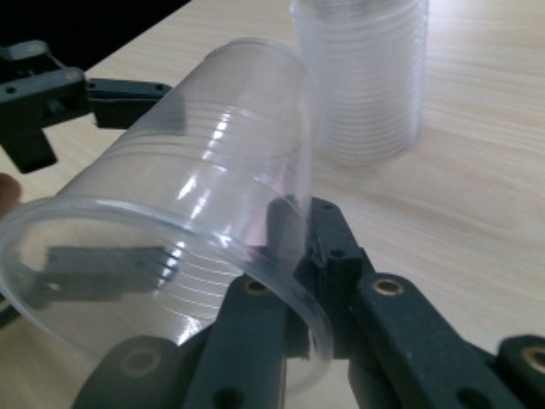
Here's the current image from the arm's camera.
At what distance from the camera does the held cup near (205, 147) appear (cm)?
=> 8.9
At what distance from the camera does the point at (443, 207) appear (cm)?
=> 20.4
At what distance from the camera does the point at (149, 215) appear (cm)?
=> 6.8
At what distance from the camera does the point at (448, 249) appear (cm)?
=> 18.7
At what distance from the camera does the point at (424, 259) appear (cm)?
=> 18.6
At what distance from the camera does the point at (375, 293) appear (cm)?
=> 7.1
